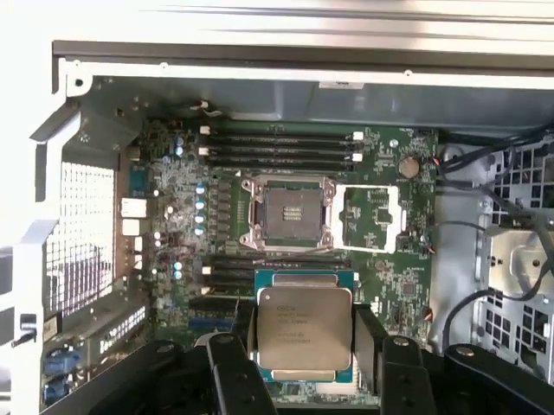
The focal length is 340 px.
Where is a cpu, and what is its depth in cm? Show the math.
Location: (304, 326)
Opposite edges: (301, 380), (302, 270)
Size in pixels = √((302 - 301)² + (380 - 270)²) = 110 px
True size ≈ 5.0 cm
Depth = focal length × true size / size in pixels = 340 × 5.0 / 110 = 15.5 cm
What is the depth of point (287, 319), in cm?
15.4
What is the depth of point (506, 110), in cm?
28.0
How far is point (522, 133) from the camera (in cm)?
33.5
